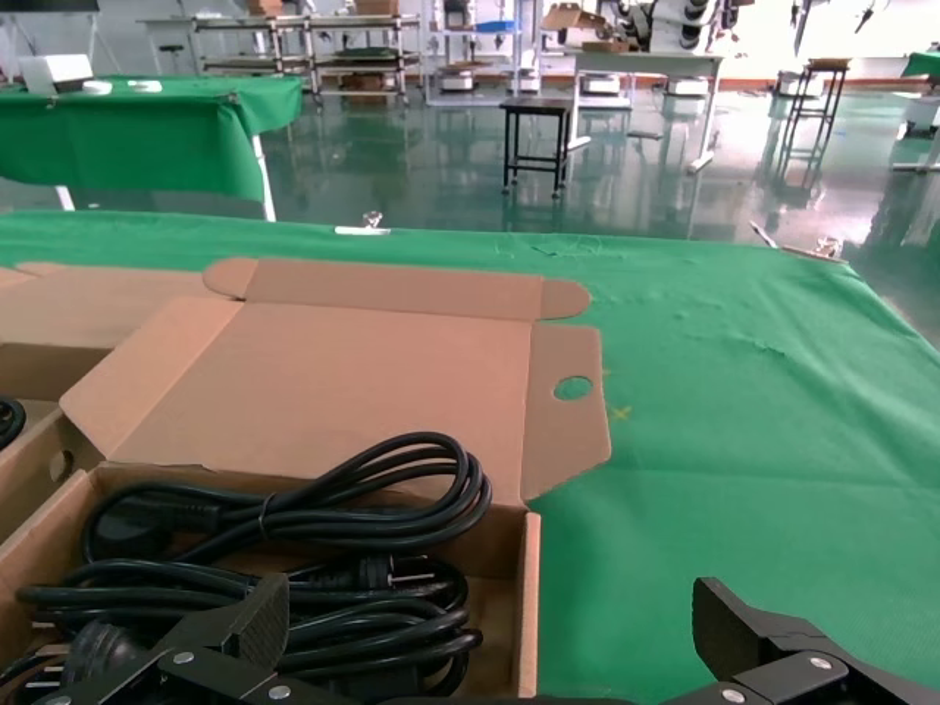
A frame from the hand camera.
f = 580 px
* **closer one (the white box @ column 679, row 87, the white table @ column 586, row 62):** white table
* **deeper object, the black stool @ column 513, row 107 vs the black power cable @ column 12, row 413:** black stool
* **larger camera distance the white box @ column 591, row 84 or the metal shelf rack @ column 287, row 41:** metal shelf rack
